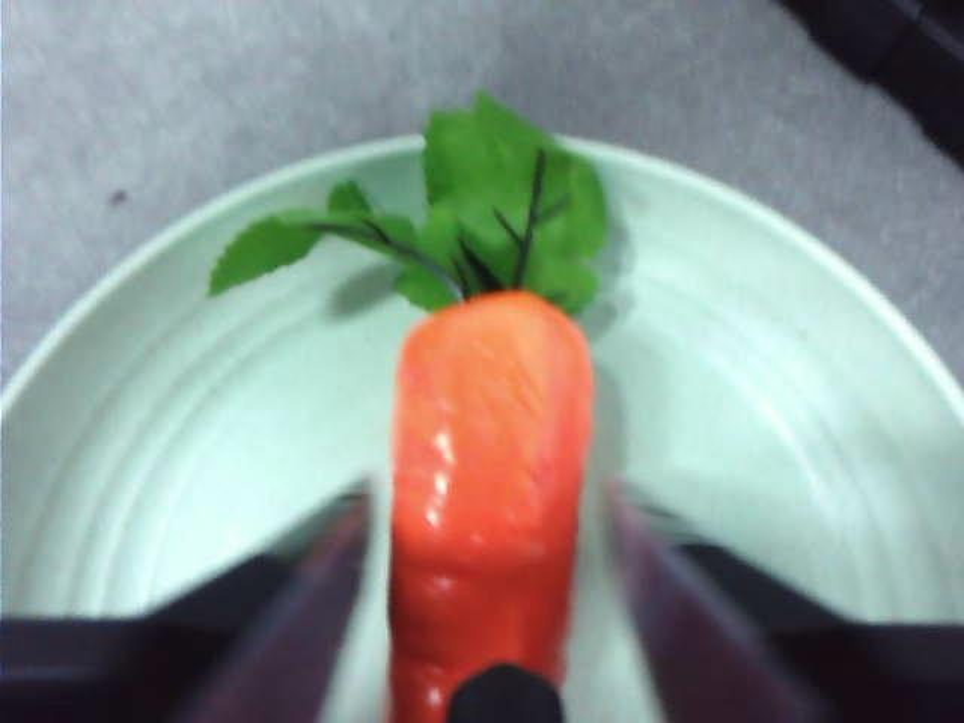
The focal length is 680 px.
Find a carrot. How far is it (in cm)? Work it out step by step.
Position in the image: (493, 402)
Edges: (393, 505), (577, 509)
Span in pixels = √((577 - 393)² + (509 - 505)²) = 184 px
True span ≈ 3.2 cm
Depth = focal length × true span / span in pixels = 680 × 3.2 / 184 = 11.8 cm
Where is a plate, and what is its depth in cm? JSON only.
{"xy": [777, 407], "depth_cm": 15.5}
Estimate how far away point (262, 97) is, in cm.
19.3
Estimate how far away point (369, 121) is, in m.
0.189
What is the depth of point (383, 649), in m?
0.138
